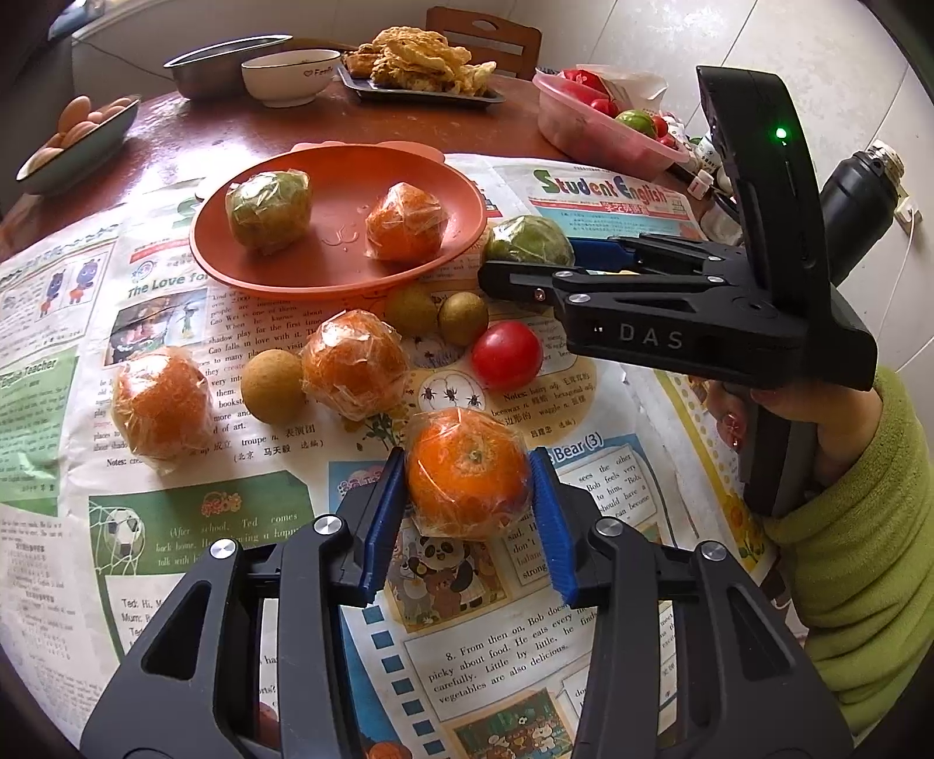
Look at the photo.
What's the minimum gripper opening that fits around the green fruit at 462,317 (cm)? 2.1cm
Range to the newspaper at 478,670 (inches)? 3.7in
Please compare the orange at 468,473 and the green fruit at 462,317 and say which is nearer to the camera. The orange
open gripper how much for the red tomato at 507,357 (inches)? 1.1in
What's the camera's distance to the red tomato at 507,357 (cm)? 14.0cm
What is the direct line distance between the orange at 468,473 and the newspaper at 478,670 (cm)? 7.5cm
